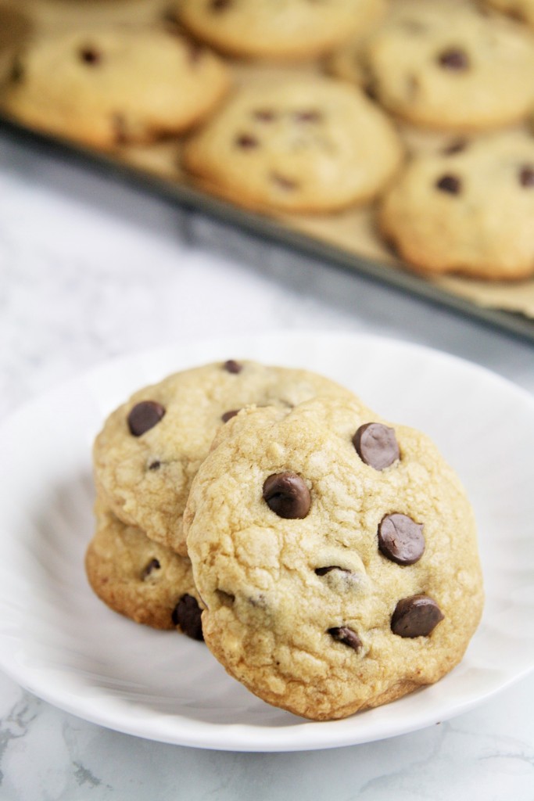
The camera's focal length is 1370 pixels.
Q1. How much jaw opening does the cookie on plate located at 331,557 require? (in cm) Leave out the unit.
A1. 7.0

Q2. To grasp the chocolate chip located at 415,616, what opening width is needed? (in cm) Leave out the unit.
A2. 1.1

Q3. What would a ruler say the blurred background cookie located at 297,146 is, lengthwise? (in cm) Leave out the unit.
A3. 8.6

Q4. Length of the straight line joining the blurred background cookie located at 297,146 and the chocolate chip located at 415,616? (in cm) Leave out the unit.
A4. 27.9

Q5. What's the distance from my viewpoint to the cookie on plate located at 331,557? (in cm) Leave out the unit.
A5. 30.0

